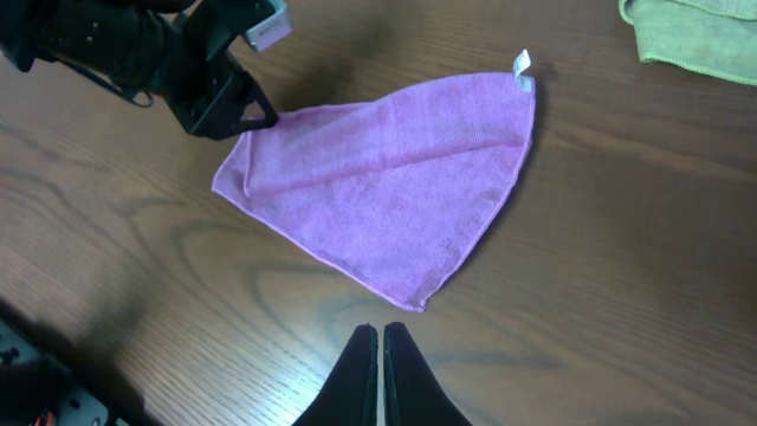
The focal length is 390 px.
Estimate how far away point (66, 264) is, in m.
0.47
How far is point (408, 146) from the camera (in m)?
0.39
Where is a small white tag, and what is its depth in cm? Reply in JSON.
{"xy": [522, 64], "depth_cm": 36.7}
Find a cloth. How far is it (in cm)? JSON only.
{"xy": [376, 179], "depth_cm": 38.6}
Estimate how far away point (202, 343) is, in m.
0.38
